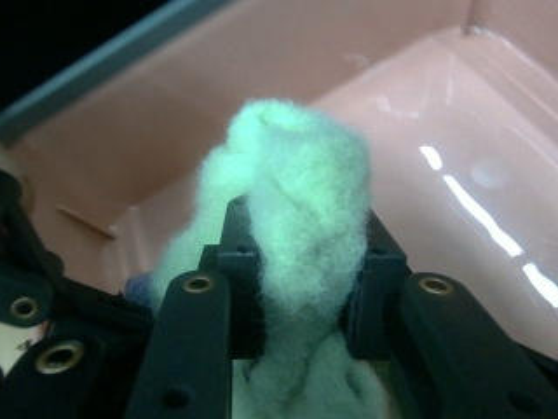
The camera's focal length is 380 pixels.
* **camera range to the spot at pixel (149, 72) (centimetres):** 16.2
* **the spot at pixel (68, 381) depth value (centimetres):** 5.0
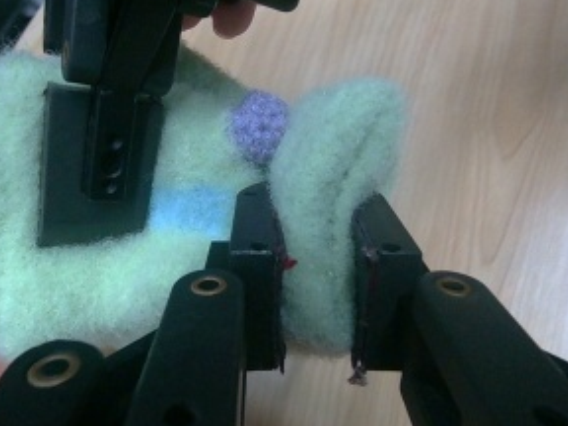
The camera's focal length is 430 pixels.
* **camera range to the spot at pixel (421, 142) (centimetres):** 24.7
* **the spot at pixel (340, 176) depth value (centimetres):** 8.7
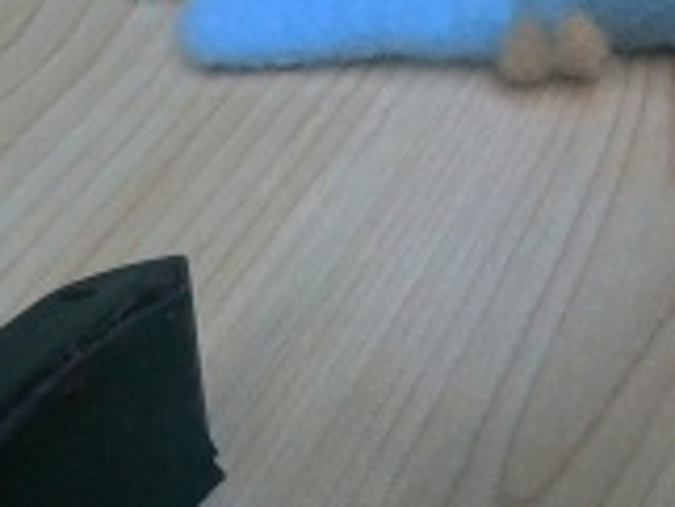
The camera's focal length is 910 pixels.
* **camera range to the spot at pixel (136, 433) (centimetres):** 8.3
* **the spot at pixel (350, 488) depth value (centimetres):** 12.3
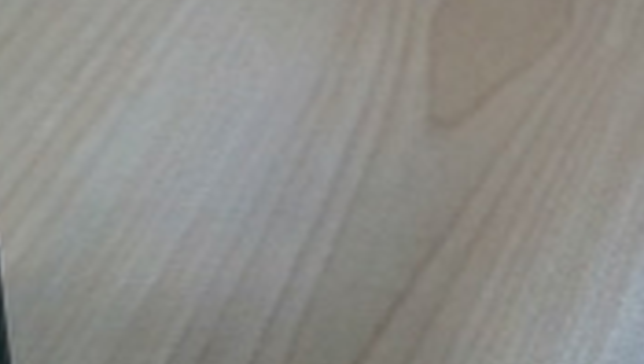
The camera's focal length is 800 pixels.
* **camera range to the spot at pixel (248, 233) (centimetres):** 12.6
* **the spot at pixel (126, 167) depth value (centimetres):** 13.3
